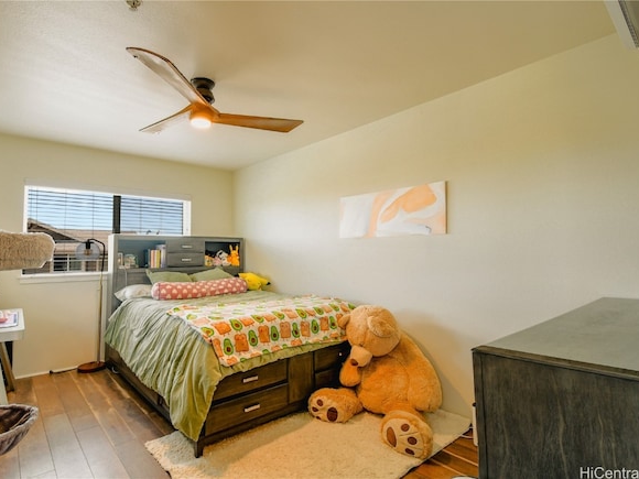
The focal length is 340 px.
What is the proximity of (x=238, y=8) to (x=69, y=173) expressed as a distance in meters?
3.06

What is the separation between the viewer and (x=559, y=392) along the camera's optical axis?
0.76 m

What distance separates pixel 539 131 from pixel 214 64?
2083 mm

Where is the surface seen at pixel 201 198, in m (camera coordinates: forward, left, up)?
(4.64, 1.62, 0.56)

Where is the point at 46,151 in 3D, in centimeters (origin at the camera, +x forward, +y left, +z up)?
(351, 282, 91)

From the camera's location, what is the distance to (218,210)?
484 cm

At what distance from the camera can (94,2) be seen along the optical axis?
1568mm

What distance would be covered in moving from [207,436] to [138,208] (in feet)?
10.1

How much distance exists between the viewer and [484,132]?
241cm

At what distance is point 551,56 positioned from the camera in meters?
2.10

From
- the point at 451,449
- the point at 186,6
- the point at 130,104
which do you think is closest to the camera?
the point at 186,6

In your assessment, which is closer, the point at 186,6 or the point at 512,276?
the point at 186,6

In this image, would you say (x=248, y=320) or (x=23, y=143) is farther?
(x=23, y=143)

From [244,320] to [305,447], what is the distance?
0.87 m

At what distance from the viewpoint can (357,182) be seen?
10.7 feet

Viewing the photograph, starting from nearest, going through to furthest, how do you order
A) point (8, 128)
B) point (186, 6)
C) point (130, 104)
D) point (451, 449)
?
point (186, 6)
point (451, 449)
point (130, 104)
point (8, 128)

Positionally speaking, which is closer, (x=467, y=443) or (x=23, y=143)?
(x=467, y=443)

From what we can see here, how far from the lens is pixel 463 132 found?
2.51 metres

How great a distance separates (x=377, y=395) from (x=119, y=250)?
3.21 meters

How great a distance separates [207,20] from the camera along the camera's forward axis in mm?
1719

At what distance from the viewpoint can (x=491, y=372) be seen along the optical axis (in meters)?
0.84

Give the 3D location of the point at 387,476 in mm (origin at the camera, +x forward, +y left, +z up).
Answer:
(1825, -364, -1270)

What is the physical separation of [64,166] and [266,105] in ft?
8.11
